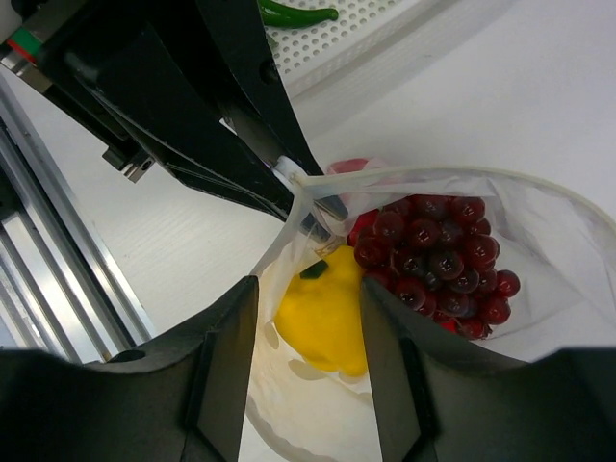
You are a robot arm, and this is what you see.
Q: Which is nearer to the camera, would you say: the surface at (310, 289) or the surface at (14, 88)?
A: the surface at (310, 289)
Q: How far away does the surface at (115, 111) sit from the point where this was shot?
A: 104 millimetres
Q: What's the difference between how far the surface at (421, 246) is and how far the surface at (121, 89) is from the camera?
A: 135 millimetres
